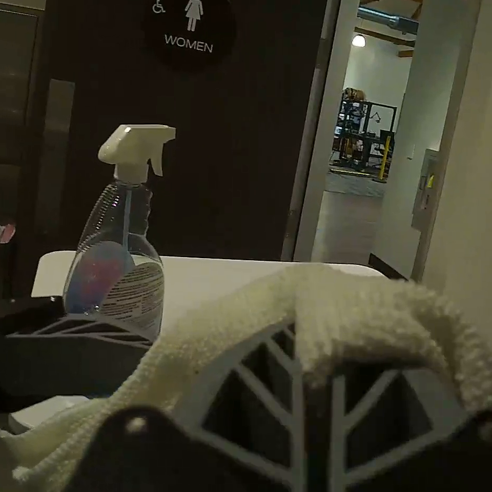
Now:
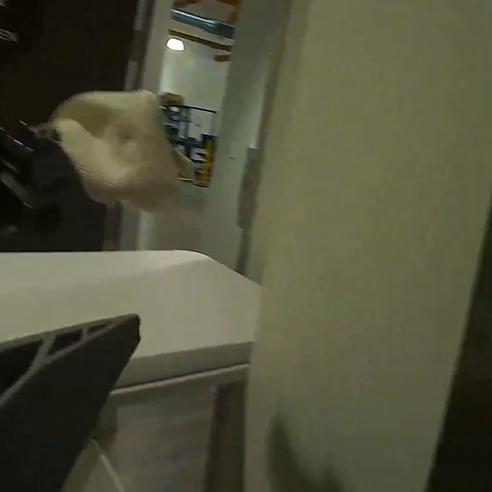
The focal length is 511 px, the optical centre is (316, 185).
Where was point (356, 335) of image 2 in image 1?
out of view
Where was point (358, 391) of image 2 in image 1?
out of view
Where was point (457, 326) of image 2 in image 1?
out of view
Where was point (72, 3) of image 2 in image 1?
[263, 15]
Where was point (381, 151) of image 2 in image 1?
out of view
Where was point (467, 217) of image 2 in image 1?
out of view
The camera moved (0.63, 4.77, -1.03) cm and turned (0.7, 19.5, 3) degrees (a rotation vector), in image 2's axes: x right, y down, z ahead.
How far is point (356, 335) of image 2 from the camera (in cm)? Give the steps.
Same point in image 1: out of view, so can't triangulate
Depth ~ 46.1 cm
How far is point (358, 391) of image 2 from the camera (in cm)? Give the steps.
Same point in image 1: out of view, so can't triangulate
Depth ~ 45.2 cm
